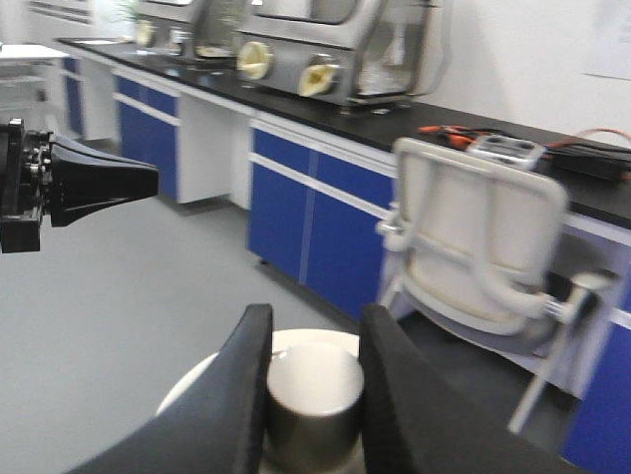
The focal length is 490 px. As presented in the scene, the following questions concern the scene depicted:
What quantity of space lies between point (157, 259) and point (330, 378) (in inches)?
89.08

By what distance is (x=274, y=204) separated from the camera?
6.607 feet

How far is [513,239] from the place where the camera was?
107.8 centimetres

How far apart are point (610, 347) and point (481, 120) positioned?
1.038m

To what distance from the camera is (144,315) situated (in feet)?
6.084

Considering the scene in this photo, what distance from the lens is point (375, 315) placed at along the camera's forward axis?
0.366ft

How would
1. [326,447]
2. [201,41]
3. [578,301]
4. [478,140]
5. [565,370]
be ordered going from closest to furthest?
[326,447]
[578,301]
[478,140]
[565,370]
[201,41]

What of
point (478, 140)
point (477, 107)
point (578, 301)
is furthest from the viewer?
point (477, 107)

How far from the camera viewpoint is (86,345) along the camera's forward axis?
1.678 metres

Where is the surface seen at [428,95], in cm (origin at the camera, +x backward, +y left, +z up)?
(-215.3, -49.6, 62.6)

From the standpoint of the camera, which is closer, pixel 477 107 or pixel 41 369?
pixel 41 369

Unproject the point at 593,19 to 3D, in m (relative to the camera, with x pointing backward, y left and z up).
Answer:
(-1.628, -0.929, 0.728)

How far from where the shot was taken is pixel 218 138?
104.47 inches

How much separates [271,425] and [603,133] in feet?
6.339

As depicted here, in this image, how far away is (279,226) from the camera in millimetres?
2023

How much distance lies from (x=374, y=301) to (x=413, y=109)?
0.833m

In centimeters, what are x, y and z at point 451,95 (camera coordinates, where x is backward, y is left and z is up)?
(-208.5, -57.8, 60.6)

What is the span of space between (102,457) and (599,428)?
1452 millimetres

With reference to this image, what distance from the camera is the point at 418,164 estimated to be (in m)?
1.183

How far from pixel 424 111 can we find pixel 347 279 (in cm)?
76.7

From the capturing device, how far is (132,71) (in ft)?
8.914

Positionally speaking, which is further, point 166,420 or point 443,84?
point 443,84

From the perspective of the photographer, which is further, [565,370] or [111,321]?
[111,321]
